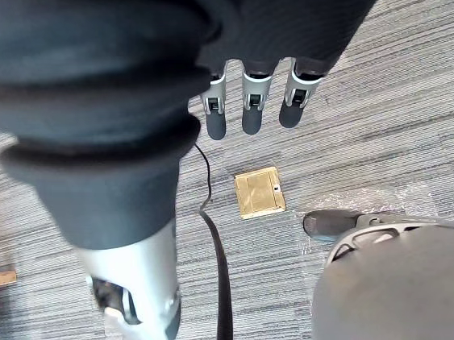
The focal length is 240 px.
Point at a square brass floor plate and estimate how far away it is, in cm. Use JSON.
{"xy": [258, 187], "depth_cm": 58.1}
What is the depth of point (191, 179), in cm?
66.6
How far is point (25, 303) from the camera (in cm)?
75.4
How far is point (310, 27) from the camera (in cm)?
6.0
